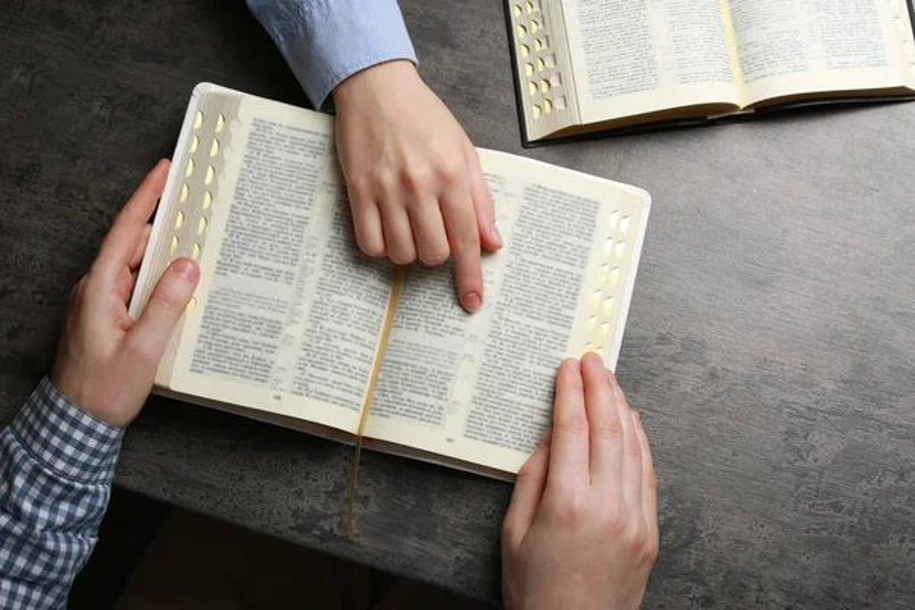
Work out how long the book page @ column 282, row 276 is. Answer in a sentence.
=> The actual length of the book page @ column 282, row 276 is close to 19.0 cm.
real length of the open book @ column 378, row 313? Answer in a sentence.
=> In the real world, the longest dimension of the open book @ column 378, row 313 is about 29.2 cm.
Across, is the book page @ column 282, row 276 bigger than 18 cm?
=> No
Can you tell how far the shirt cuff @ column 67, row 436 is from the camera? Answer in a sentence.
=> In camera coordinates, the shirt cuff @ column 67, row 436 has a depth of 75.3 cm.
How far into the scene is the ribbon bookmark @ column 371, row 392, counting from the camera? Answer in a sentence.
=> The ribbon bookmark @ column 371, row 392 is at a depth of 76.3 cm.
